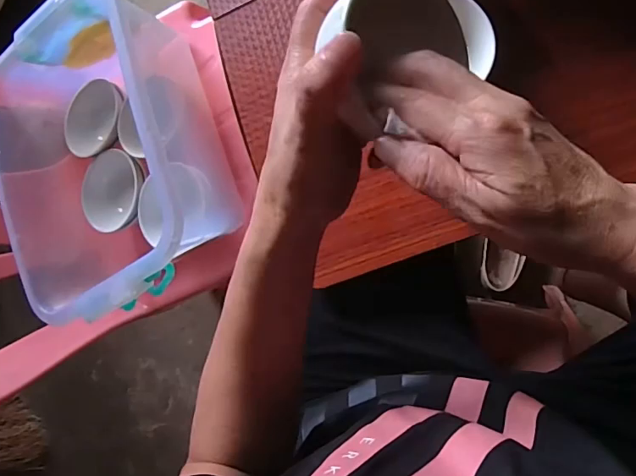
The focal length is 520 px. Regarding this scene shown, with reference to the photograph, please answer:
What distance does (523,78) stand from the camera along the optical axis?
41.0 centimetres

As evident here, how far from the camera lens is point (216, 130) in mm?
604

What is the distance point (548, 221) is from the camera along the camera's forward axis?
0.661 feet

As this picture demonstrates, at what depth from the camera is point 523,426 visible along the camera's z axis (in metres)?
0.335

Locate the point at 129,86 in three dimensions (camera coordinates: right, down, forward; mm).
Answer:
(-180, -141, 449)

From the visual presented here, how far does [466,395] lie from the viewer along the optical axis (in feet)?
1.280

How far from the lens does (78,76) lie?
63.6 centimetres

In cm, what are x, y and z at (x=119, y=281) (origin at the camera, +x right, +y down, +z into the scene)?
(-19.1, 3.6, 46.9)

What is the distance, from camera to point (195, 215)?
559mm

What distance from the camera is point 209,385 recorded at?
34.0cm

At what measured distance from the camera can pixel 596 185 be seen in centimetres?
20.6

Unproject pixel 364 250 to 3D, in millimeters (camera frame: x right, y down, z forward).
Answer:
(42, 11, 466)
